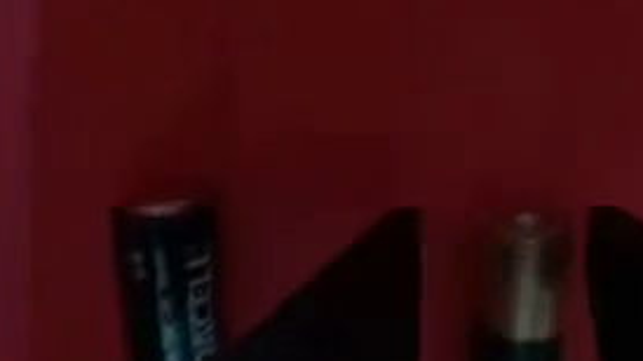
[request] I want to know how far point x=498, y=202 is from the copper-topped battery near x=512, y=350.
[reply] 2.3 cm
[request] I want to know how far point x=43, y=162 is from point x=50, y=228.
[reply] 1.0 cm
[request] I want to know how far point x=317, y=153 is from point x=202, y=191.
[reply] 1.8 cm
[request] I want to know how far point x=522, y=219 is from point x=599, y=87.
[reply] 2.4 cm
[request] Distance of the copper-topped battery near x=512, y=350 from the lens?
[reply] 11.8 cm
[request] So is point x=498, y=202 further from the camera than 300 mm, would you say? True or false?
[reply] false
